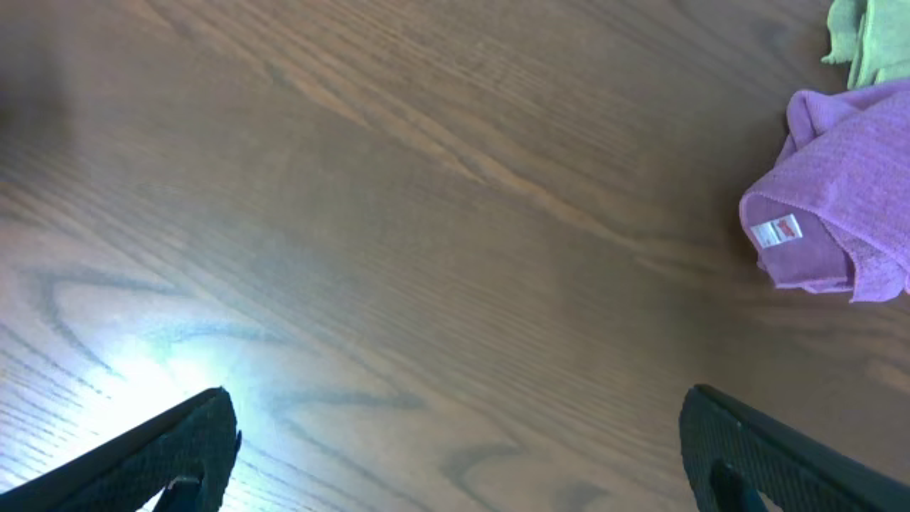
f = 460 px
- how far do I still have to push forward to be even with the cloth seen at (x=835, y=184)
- 27 cm or so.
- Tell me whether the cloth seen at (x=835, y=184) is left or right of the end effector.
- Looks like right.
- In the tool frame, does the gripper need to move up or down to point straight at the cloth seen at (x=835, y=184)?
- Shift down.
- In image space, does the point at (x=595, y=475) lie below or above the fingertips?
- The point at (x=595, y=475) appears below the fingertips in the image.
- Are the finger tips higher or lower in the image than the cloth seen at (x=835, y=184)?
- The finger tips are lower in the image.
